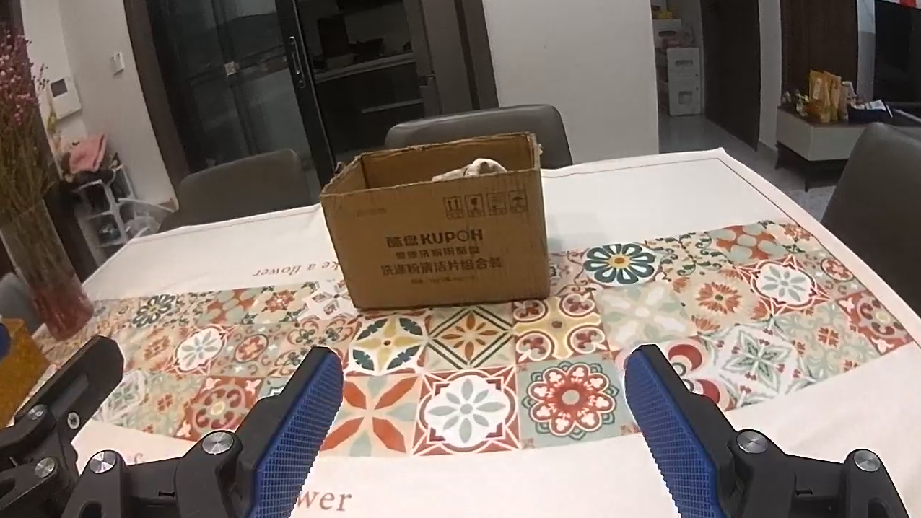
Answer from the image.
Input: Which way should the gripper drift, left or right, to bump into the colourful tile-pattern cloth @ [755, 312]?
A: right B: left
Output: A
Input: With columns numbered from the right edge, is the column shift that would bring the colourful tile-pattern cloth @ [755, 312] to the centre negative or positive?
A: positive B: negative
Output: A
